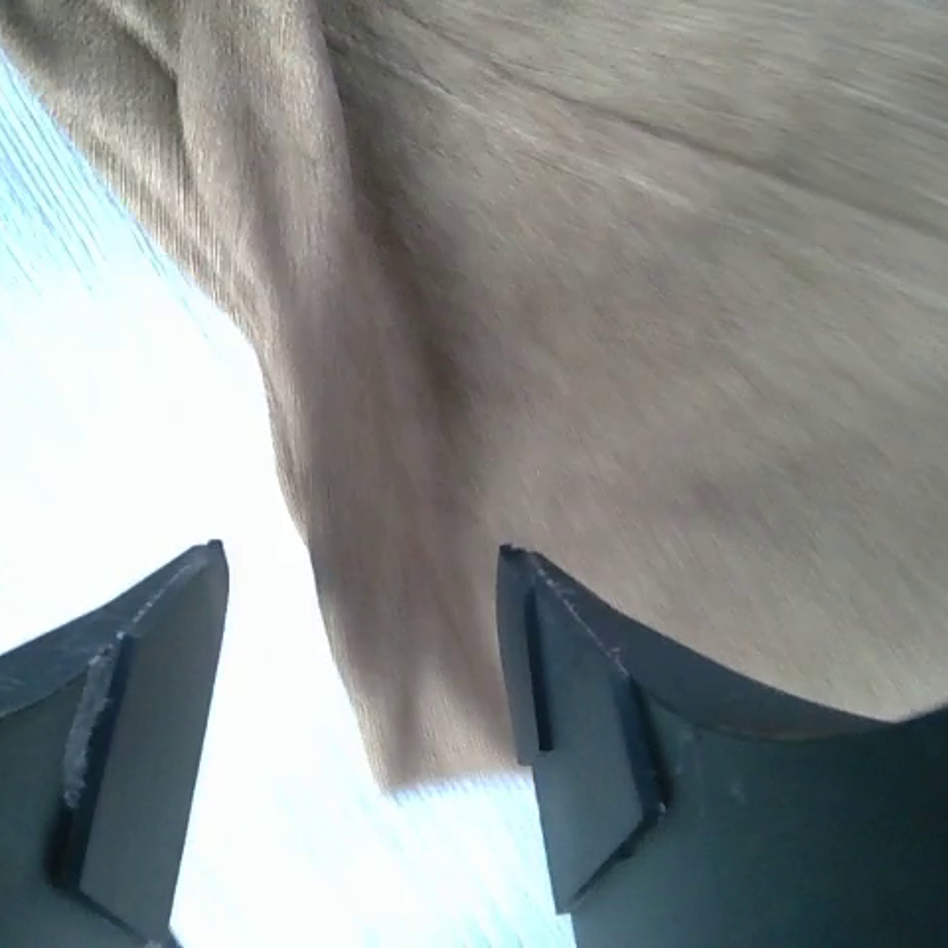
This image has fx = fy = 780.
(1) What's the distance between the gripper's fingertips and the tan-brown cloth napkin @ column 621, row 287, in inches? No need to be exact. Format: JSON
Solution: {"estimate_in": 3}
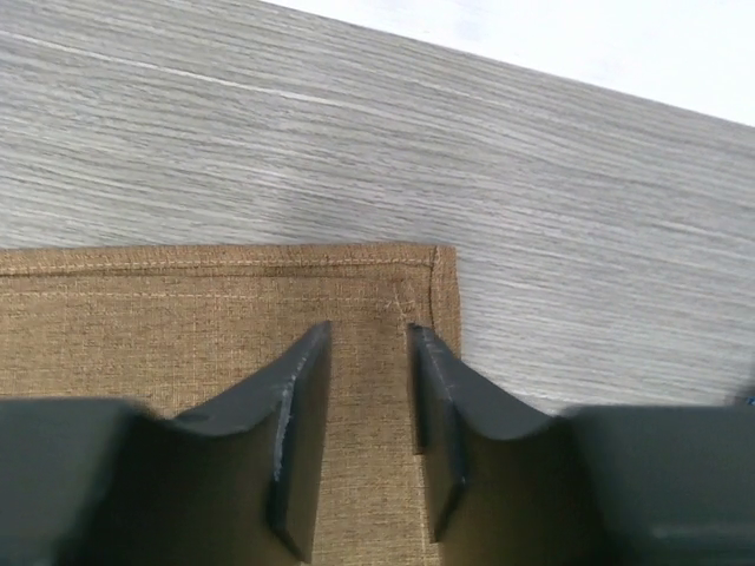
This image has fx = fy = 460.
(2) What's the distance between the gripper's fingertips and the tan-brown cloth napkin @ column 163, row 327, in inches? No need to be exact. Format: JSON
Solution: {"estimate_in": 3}
